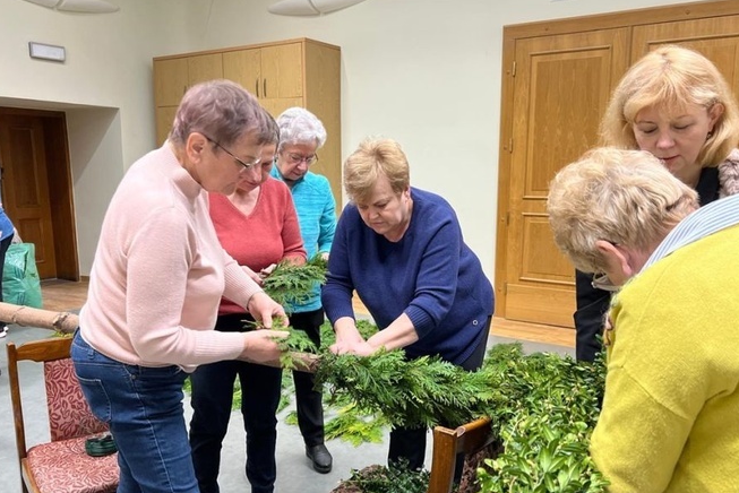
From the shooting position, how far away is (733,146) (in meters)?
1.35

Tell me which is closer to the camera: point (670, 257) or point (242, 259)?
point (670, 257)

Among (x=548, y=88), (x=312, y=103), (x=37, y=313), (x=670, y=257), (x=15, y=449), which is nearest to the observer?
(x=670, y=257)

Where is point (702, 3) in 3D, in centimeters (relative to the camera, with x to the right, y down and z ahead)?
(241, -176, 389)

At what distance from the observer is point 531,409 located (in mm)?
1131

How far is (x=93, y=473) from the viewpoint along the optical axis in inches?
69.6

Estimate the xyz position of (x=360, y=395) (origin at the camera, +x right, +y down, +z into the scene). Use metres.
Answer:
(-0.02, 0.36, 1.36)

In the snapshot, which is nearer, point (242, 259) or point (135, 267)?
point (135, 267)

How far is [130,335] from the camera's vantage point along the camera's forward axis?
1183mm

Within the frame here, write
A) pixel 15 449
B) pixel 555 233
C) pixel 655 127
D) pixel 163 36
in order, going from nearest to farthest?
pixel 555 233, pixel 655 127, pixel 15 449, pixel 163 36

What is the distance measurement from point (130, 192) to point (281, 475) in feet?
6.13

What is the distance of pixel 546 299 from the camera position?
4.77 meters

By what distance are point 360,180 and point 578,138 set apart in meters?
3.47

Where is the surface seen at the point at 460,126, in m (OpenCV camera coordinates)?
(0.84, -1.11, 5.06)

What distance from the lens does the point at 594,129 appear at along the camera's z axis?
14.5 feet

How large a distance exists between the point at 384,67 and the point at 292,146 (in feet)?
11.1

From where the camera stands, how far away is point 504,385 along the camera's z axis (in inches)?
50.8

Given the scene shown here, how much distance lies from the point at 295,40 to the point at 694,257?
200 inches

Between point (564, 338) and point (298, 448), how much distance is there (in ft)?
8.23

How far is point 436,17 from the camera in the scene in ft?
16.6

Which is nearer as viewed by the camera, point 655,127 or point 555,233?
point 555,233

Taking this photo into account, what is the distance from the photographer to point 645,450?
0.79m

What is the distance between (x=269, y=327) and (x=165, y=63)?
574 centimetres
